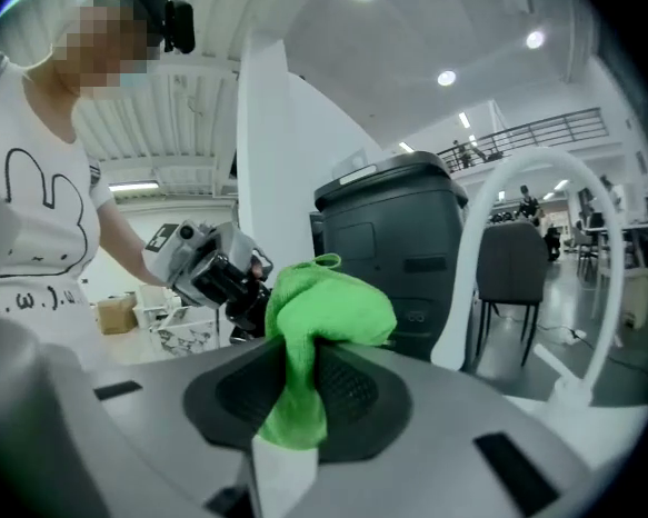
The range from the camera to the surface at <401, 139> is 4.5 m.
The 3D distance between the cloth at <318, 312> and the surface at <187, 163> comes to 3.1 m.
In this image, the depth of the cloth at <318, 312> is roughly 0.1 m.
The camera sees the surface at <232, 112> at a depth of 1.3 m.
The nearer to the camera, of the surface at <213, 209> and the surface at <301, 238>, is the surface at <301, 238>.
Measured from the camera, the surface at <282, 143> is 0.6 m away.
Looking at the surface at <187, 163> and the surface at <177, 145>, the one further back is the surface at <187, 163>.
